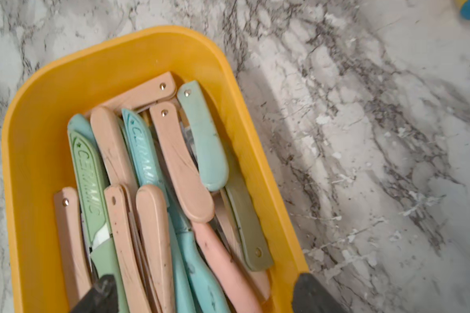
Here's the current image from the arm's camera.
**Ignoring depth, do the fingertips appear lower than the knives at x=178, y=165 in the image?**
yep

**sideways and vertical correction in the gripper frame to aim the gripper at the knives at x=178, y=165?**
1.7 centimeters left, 2.2 centimeters down

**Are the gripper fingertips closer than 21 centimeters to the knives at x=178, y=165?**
yep

